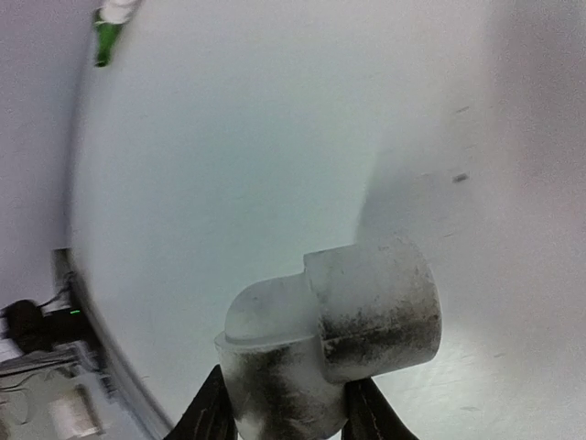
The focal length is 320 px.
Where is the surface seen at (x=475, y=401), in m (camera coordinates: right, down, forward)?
(0.083, 0.080, 0.106)

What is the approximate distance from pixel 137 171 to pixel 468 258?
28.0 cm

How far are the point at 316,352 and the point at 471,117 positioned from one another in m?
0.104

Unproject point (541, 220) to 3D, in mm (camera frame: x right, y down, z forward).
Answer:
(95, 0, 91)

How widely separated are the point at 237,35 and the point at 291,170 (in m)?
0.105

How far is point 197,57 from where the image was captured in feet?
0.698

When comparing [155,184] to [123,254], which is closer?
[155,184]

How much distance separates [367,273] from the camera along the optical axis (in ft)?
0.239

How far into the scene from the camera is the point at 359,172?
5.47 inches

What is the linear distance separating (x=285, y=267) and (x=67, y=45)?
0.599 m

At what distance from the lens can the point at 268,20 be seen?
16.7cm

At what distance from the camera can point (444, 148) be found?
11.4 centimetres

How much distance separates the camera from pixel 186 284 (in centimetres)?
23.3

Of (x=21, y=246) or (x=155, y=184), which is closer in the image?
(x=155, y=184)

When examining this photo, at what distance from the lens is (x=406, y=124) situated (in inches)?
4.84

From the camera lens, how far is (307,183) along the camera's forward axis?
157mm

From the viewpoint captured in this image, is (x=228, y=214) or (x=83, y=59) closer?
(x=228, y=214)
